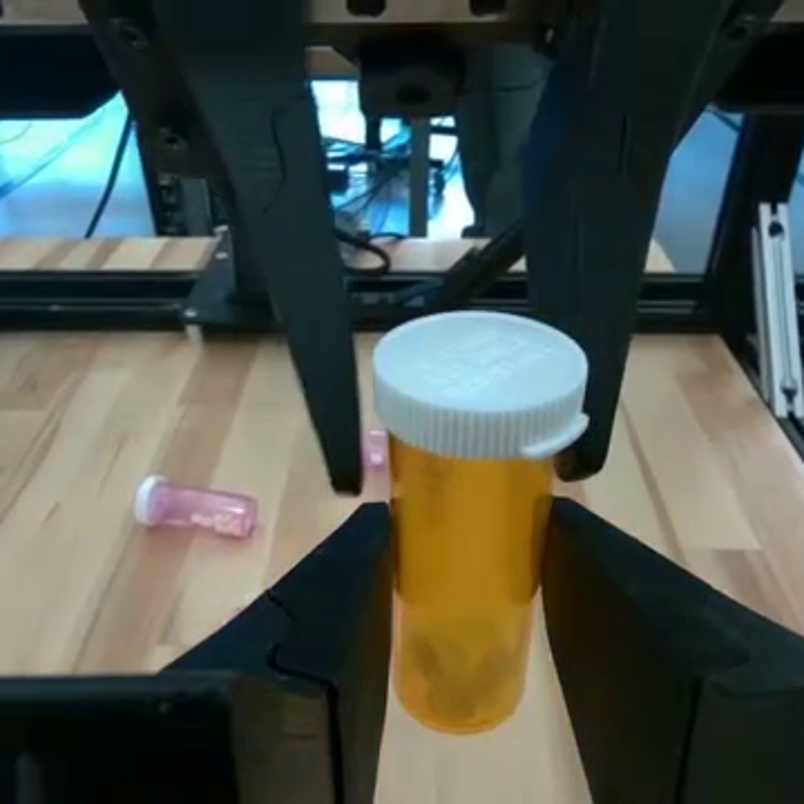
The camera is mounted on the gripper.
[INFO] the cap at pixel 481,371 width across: 2.4 centimeters
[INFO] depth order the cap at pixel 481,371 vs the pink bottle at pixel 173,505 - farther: the pink bottle
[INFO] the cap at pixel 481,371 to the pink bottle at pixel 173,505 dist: 34.1 centimeters
